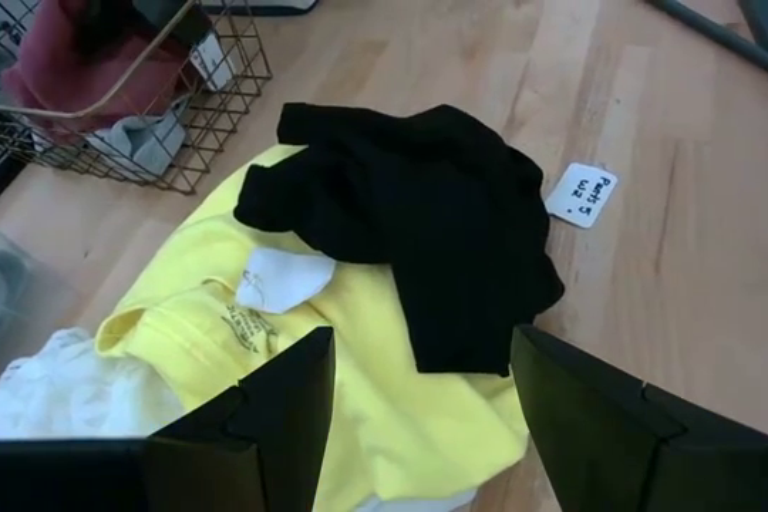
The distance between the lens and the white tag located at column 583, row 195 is 12.5 inches.
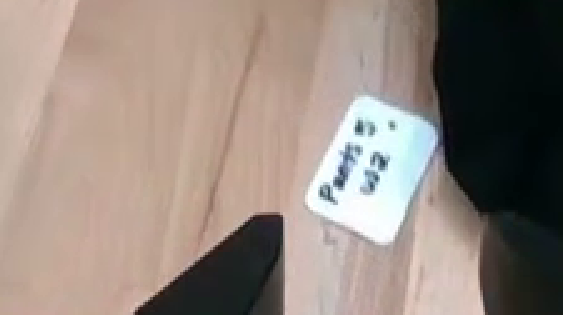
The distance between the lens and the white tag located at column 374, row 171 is 11.6 inches.
